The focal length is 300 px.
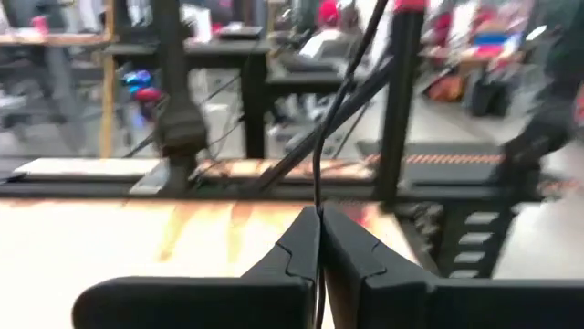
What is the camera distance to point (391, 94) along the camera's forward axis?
0.45 m

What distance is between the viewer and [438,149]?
2.81m

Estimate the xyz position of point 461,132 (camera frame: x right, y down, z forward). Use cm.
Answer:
(188.4, -38.8, 331.6)

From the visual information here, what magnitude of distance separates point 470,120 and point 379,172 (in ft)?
13.08

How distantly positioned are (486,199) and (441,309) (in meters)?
0.57

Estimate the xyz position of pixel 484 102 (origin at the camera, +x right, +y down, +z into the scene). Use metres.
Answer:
(2.426, -0.824, 3.746)

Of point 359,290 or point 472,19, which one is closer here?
point 359,290

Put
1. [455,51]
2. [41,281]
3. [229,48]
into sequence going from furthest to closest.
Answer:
1. [455,51]
2. [229,48]
3. [41,281]

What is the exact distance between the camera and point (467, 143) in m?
3.02

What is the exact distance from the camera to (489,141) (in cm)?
305.8

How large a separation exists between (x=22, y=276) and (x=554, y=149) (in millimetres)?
778

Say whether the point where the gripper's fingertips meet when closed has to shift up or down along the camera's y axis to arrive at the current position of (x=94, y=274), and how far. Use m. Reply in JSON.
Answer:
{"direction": "down", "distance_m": 0.113}

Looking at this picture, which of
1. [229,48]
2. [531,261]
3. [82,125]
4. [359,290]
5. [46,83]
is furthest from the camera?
[46,83]

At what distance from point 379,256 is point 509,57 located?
482.7 cm

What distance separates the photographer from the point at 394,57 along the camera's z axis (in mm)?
425

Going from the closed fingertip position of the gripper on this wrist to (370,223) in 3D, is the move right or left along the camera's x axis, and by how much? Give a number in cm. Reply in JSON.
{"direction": "right", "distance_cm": 11.0}

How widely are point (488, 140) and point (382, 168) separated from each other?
3225 mm

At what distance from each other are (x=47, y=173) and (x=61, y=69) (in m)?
2.19

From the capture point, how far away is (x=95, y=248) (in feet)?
1.33

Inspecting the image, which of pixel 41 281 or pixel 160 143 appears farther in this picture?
pixel 160 143

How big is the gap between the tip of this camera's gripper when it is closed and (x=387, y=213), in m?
0.41

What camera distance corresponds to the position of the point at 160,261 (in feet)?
1.26

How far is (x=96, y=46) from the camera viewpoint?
2.44 metres

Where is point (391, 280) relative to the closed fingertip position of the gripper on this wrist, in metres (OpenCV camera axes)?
(0.008, 0.002, -0.054)

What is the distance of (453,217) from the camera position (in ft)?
1.72

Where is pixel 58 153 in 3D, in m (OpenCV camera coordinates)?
(-2.126, -0.129, 2.637)
